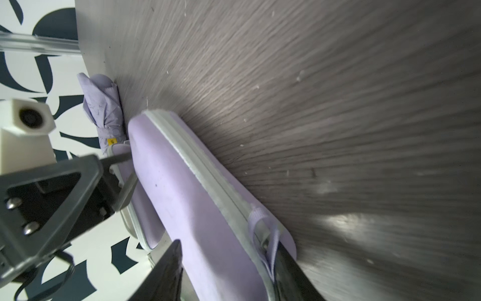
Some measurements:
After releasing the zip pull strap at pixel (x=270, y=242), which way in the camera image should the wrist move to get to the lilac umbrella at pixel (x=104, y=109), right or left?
Left
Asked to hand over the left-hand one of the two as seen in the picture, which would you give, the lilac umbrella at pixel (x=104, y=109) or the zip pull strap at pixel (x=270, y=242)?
The lilac umbrella
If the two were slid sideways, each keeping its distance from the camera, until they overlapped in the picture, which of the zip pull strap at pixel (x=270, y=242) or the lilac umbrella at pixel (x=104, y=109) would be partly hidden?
The lilac umbrella
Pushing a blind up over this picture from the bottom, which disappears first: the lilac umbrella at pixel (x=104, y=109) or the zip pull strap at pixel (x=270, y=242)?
The zip pull strap
